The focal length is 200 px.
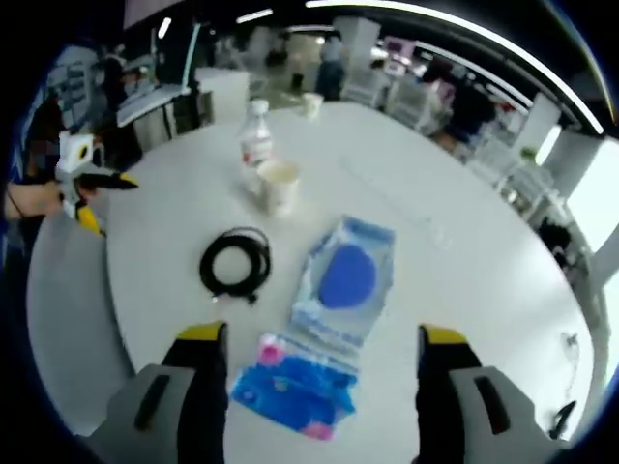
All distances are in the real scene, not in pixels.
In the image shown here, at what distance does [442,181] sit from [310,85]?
4.322 metres

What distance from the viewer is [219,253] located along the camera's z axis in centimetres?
29.3

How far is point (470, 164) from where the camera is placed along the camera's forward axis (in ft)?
4.733

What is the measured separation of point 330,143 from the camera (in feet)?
1.853

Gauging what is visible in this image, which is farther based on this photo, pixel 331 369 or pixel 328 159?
pixel 328 159

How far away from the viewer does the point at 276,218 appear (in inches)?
14.02

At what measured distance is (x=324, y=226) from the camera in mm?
362

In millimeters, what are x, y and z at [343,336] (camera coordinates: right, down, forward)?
(31, 129, 238)

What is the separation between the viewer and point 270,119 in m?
0.638

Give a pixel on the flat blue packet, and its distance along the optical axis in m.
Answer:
(345, 280), 0.289 m

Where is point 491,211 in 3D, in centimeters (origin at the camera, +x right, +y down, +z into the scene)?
(61.0, -8.7, 53.3)

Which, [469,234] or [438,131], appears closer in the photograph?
[469,234]

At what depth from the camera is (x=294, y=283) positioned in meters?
0.287

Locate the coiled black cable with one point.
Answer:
(235,264)

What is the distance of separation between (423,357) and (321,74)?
13.013ft

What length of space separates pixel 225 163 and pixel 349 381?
1.633 ft

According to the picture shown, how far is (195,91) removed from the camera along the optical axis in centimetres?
53.9

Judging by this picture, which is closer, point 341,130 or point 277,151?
point 277,151

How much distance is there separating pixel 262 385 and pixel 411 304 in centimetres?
24.6
